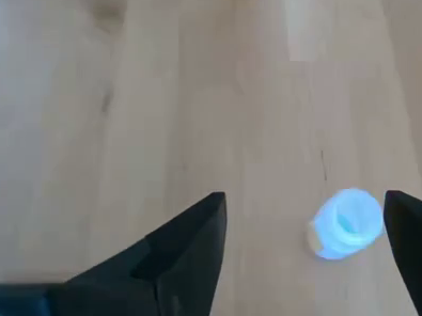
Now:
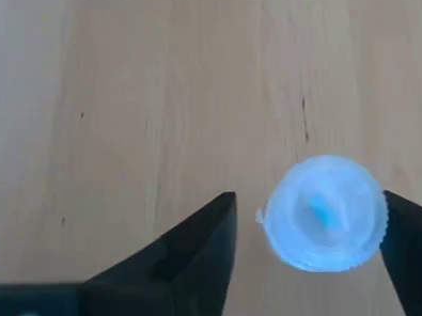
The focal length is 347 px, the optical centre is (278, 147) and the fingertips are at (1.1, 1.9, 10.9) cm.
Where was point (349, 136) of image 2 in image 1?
[352, 175]
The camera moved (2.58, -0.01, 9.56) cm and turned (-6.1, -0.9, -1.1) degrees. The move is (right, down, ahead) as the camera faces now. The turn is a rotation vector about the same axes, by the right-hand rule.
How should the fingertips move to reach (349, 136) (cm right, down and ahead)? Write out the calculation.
Match in image 1: (352, 175)
Lens distortion: small
Without the rotation = (352, 175) rotated by (6.1, 0.9, 1.1) degrees = (357, 139)
Shift in x = 357 - 349 = 8 px, too small to triangulate
Depth by eye: about 16.4 cm
Right of the camera = (x - centre x) * depth / focal length = (349 - 278) * 16.4 / 347 = 3.4 cm
Down from the camera = (y - centre y) * depth / focal length = (136 - 147) * 16.4 / 347 = -0.5 cm
From the fingertips = (right, down, depth) - fingertips = (3.4, -0.5, 16.4) - (1.1, 1.9, 10.9) = (2.3, -2.4, 5.5) cm
Between the fingers? no
